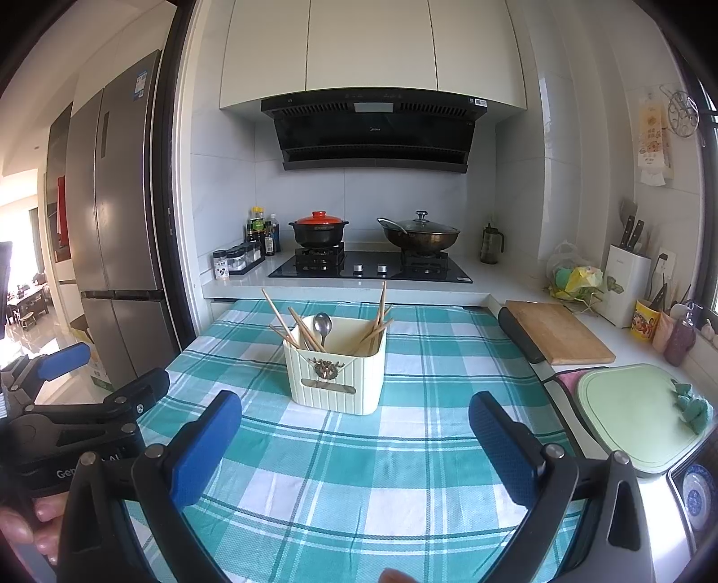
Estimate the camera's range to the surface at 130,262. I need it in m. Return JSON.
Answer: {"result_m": 0.86}
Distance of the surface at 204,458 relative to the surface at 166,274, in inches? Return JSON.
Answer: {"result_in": 40}
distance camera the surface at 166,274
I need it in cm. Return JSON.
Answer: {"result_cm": 85}
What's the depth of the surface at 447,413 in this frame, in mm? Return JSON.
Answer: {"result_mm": 453}
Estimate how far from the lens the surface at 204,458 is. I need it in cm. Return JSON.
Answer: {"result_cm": 8}
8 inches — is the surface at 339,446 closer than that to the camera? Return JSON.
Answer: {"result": false}
